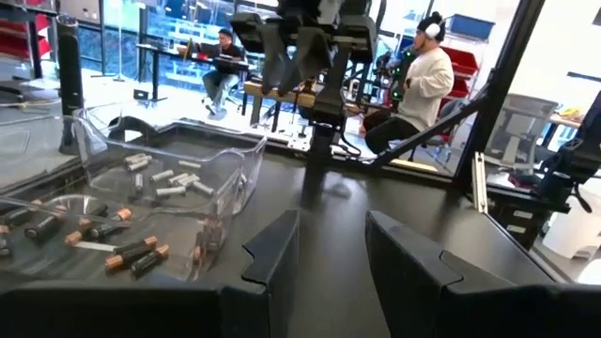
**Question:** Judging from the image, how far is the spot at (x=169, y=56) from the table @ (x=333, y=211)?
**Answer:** ~3.52 m

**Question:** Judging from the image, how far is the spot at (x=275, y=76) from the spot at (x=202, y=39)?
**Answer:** ~3.61 m

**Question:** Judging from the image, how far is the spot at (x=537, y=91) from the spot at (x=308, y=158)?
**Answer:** ~3.28 m

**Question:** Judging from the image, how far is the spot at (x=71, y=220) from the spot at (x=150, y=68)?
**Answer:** ~3.82 m

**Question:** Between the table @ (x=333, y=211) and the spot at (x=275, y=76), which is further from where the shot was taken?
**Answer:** the table @ (x=333, y=211)

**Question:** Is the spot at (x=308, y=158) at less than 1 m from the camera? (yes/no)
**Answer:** yes

